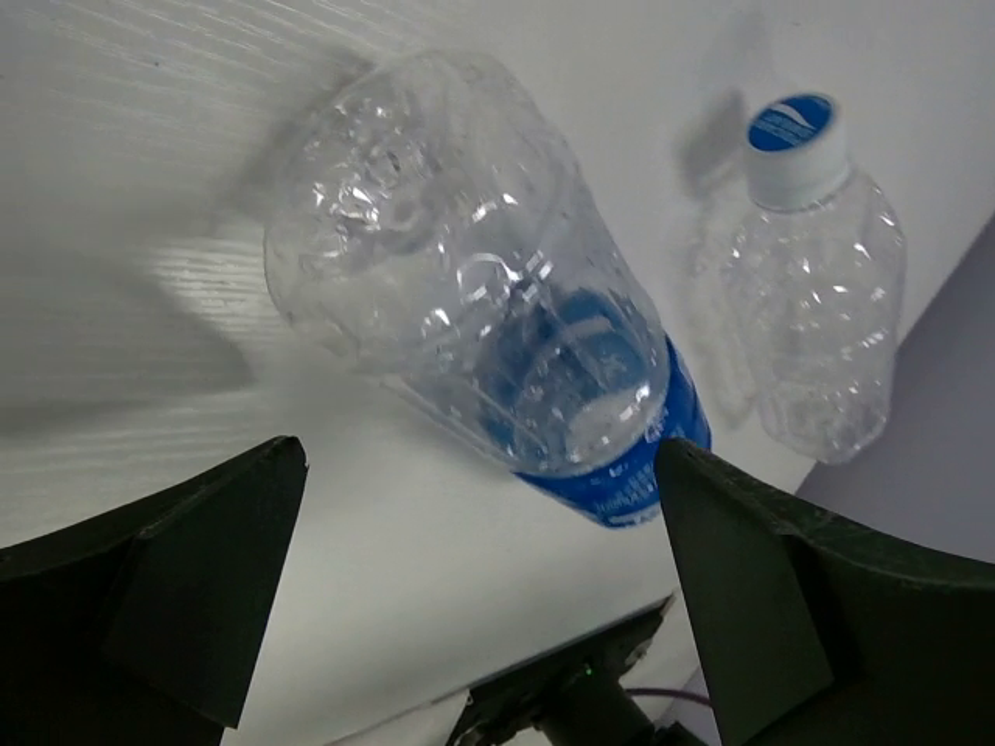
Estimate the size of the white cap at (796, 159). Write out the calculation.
Actual size ≈ 3.4 cm
Endpoints: (786, 98), (804, 205)
Apparent size = √((804 - 786)² + (205 - 98)²) = 109 px
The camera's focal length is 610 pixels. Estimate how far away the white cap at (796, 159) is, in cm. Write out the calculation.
Depth = focal length × actual size / apparent size = 610 × 3.4 / 109 = 19.0 cm
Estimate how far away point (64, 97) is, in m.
0.105
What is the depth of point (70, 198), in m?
0.113
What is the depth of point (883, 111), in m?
0.266
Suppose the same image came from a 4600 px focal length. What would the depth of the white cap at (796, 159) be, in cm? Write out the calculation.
Depth = focal length × actual size / apparent size = 4600 × 3.4 / 109 = 143.5 cm
